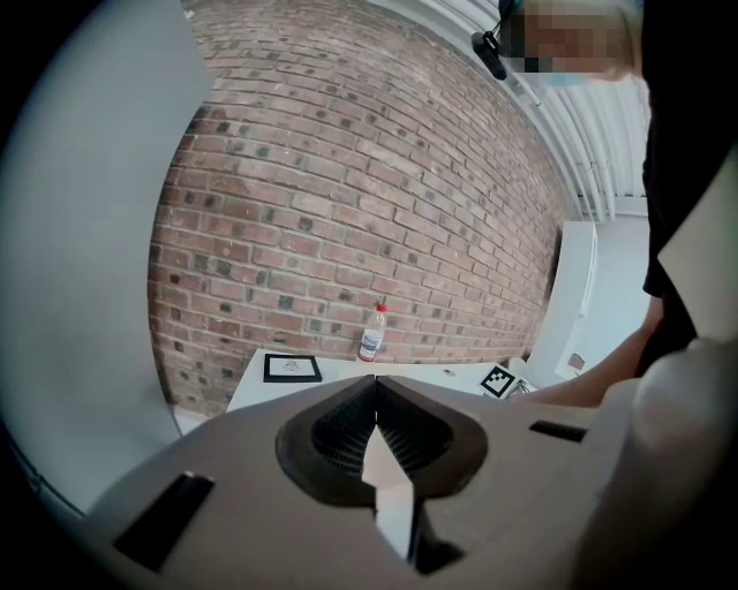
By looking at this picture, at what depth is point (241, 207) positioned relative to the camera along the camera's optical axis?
0.384m

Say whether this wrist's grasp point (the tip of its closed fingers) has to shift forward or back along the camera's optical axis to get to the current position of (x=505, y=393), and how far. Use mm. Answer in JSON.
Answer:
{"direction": "forward", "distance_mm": 132}

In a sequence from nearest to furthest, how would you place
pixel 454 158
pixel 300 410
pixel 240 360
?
pixel 300 410 → pixel 240 360 → pixel 454 158

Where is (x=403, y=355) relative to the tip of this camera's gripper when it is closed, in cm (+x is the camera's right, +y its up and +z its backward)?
(11.7, -19.8, -56.9)

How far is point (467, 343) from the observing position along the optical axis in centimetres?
81.3

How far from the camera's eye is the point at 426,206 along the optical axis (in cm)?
56.6

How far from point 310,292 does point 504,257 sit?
0.942 m

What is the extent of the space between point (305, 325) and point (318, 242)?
0.849ft

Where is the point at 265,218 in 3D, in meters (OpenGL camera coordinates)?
(-0.295, 0.210, -0.415)

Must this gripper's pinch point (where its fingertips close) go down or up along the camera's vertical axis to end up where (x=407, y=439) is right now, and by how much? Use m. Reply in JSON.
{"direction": "down", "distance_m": 0.024}

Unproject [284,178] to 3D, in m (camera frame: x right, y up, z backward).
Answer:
(-0.246, 0.326, -0.403)

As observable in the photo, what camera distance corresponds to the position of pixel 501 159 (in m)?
0.641

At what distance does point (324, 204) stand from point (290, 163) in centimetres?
16.1

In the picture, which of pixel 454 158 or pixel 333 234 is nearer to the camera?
pixel 333 234

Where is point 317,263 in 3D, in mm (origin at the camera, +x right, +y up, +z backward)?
(-160, 91, -493)

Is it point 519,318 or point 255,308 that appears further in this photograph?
point 519,318

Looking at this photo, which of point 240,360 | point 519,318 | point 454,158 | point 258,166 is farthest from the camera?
point 519,318

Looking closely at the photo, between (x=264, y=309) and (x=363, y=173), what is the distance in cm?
51.2

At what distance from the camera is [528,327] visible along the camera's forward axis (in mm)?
1079

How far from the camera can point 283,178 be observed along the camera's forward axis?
402 mm

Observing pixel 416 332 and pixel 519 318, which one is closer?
pixel 416 332

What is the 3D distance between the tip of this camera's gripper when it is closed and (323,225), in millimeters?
467

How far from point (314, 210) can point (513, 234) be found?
1000 millimetres

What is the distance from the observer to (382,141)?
46.0 centimetres

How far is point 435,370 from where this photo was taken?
2.240 ft

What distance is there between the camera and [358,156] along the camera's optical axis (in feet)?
1.483

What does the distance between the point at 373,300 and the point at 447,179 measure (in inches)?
21.61
